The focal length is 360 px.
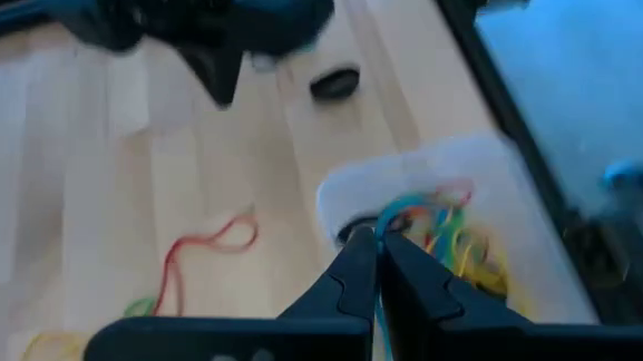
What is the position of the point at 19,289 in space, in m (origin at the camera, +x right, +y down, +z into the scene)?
(-0.274, 0.099, 0.332)

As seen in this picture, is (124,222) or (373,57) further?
(373,57)

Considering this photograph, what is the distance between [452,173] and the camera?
316mm

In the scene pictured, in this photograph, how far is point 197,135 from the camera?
0.36m

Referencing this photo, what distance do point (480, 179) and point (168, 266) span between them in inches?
11.19

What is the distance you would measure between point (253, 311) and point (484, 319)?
0.27 meters

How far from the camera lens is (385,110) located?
0.35m

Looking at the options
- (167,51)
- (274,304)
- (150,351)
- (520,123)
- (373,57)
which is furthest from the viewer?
(167,51)

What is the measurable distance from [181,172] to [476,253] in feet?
0.90

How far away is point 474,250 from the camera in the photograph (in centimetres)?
26.8

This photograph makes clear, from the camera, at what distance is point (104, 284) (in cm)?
32.3

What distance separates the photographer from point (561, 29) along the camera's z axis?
36.9 cm

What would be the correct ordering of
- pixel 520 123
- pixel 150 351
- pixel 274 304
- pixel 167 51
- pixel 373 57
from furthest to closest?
pixel 167 51, pixel 373 57, pixel 520 123, pixel 274 304, pixel 150 351

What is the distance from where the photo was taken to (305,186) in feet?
1.08

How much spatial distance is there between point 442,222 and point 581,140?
0.16m

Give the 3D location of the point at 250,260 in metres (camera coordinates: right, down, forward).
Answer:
(-0.062, 0.069, 0.313)

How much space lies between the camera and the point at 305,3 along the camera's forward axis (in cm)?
20.1

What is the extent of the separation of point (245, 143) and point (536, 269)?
0.28 m

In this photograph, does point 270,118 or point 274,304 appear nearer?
point 274,304

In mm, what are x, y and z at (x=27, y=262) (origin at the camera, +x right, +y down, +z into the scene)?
(-274, 76, 340)

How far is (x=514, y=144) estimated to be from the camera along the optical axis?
318mm

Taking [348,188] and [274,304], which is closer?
[274,304]

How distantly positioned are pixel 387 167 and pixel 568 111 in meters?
0.18
